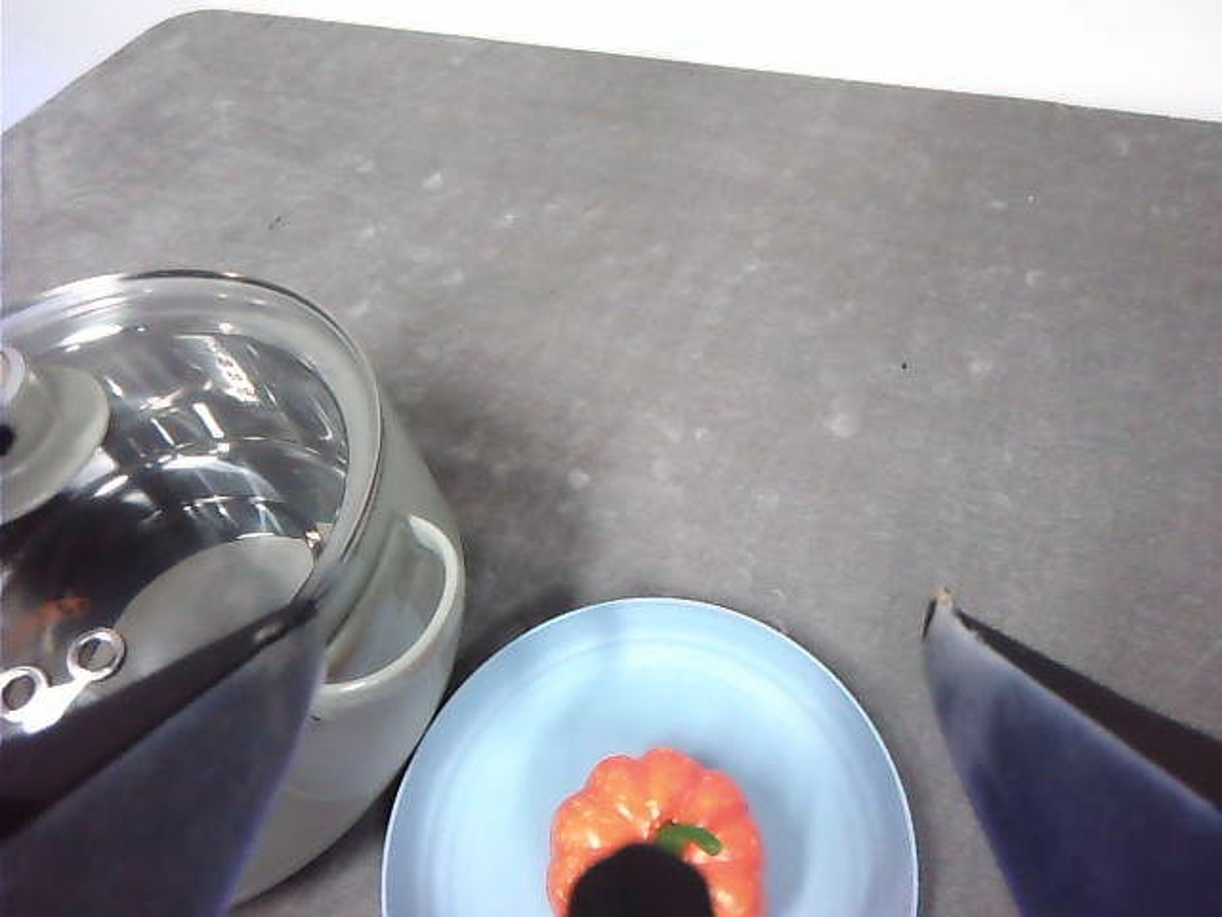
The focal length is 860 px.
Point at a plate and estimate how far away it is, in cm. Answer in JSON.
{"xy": [571, 707], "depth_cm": 38.2}
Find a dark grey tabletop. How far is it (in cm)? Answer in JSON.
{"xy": [764, 287], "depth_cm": 53.8}
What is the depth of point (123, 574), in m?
0.421
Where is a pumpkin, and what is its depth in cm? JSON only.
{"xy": [619, 805], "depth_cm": 30.1}
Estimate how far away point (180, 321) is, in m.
0.371
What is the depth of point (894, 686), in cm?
37.7
